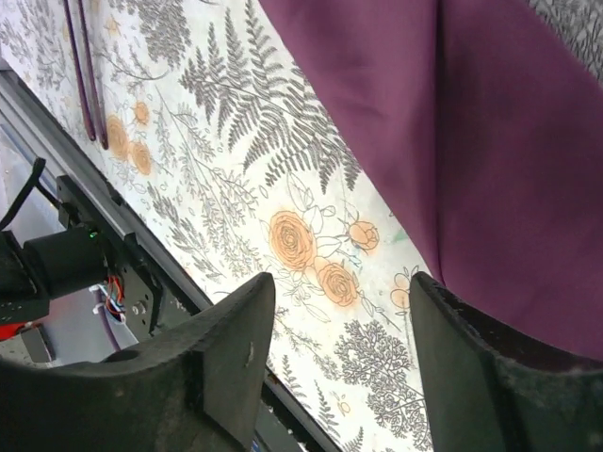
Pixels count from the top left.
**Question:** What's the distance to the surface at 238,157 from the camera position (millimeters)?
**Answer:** about 270 mm

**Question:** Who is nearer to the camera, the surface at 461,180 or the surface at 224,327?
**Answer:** the surface at 224,327

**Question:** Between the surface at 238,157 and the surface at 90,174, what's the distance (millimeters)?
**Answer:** about 249 mm

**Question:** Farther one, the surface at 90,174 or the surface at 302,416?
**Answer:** the surface at 90,174

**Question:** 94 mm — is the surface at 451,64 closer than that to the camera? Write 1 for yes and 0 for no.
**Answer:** 0

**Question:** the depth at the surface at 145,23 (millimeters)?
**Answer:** about 298 mm

